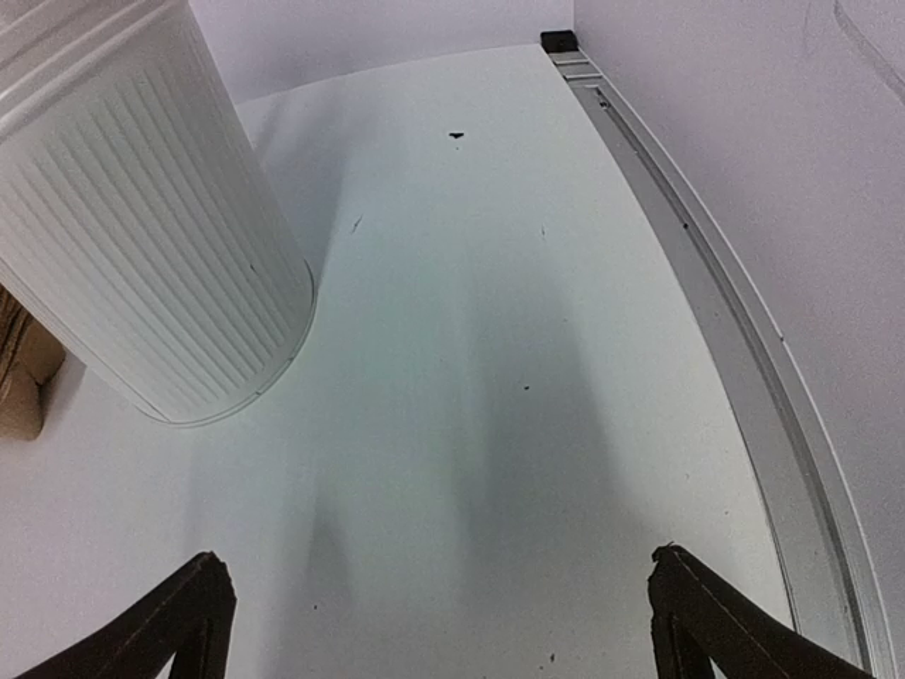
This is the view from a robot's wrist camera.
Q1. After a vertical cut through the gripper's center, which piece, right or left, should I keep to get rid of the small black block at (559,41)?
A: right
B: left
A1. B: left

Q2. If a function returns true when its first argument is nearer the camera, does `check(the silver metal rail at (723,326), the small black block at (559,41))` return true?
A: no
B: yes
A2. B: yes

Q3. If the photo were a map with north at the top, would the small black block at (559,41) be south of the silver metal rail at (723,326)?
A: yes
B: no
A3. B: no

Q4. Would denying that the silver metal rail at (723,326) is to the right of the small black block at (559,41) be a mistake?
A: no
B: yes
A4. B: yes

